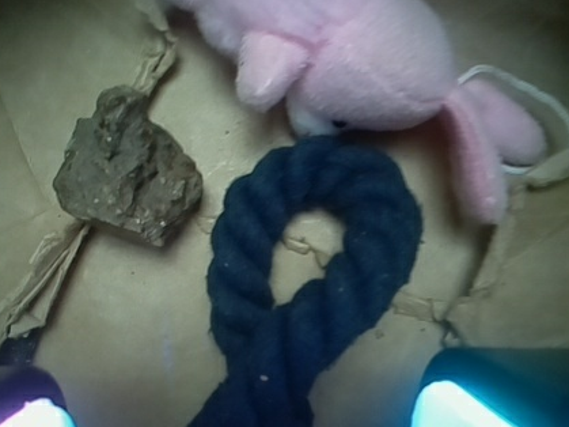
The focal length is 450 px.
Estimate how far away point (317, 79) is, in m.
0.10
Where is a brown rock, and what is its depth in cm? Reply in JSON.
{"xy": [129, 169], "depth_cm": 9.7}
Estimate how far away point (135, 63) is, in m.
0.12
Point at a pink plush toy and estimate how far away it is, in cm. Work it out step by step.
Pixel: (330, 21)
Opposite edges: (292, 125), (419, 0)
Span in the image = √((419 - 292)² + (125 - 0)²) = 178 px
Physical span ≈ 3.9 cm
Depth = focal length · physical span / span in the image = 450 · 3.9 / 178 = 9.9 cm
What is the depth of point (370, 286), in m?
0.09
